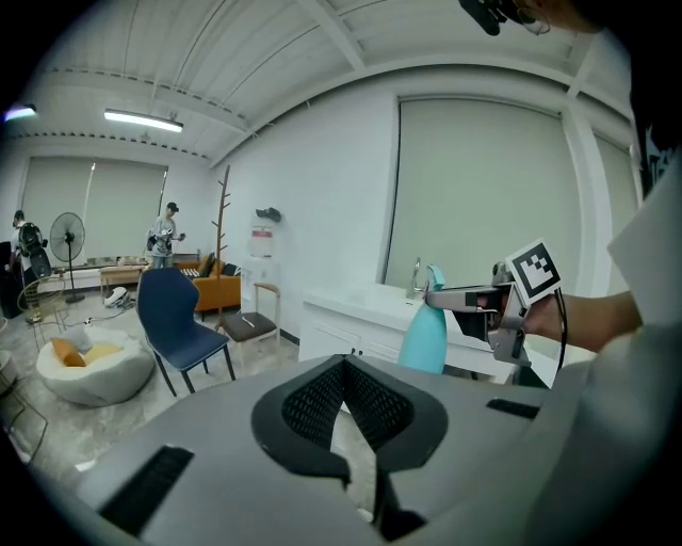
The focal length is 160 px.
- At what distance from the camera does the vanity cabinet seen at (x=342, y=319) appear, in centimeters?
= 71.6
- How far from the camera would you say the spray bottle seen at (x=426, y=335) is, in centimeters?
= 21.7
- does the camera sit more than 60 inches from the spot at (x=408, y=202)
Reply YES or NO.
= NO
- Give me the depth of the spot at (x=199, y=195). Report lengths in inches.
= 109.6
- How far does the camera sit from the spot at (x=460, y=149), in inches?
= 34.3
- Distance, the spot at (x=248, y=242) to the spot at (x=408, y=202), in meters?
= 1.528
